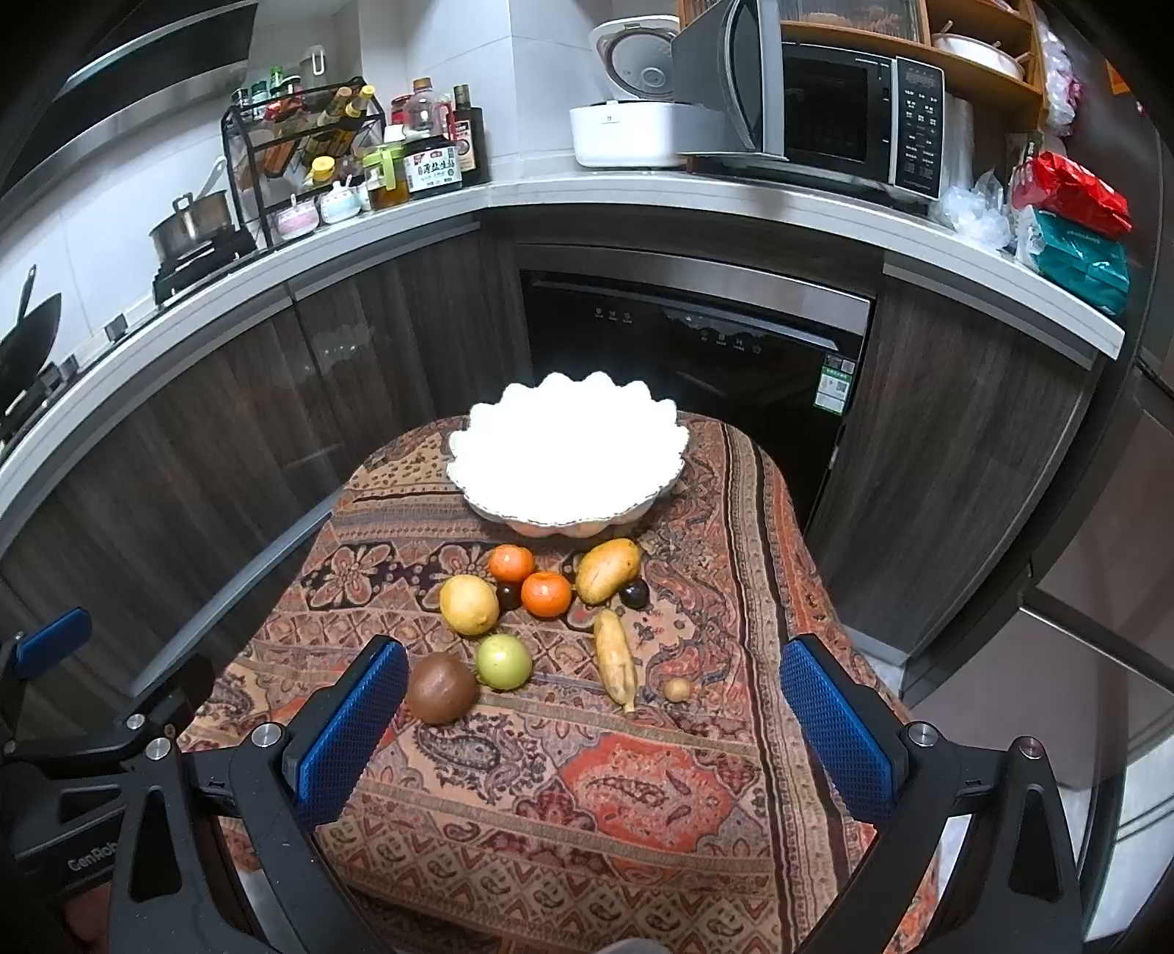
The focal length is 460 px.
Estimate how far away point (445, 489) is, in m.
0.572
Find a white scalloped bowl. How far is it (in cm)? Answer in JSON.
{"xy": [572, 485], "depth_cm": 55.5}
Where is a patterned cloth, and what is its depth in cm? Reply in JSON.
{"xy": [540, 823], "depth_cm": 28.3}
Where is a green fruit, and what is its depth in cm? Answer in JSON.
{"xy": [503, 657], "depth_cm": 35.6}
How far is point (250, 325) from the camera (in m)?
0.434
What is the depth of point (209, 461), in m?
0.451
